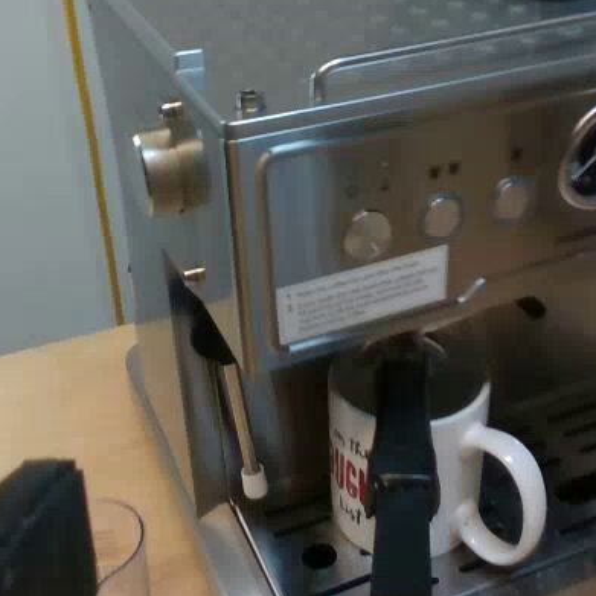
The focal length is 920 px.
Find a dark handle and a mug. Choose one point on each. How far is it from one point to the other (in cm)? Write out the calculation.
Dark handle: at (404, 491), depth ≈ 33.4 cm
Mug: at (459, 387), depth ≈ 45.1 cm
Difference across the image ≈ 4.6 cm
Depth difference = 45.1 - 33.4 = 11.7 cm
Straight-line distance = sqrt(difference across the image^2 + depth difference^2) = sqrt(4.6^2 + 11.7^2) = 12.6 cm
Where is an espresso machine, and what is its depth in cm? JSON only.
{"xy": [392, 125], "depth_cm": 30.9}
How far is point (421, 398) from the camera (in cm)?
37.2
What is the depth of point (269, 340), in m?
0.34
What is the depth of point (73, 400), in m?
0.69
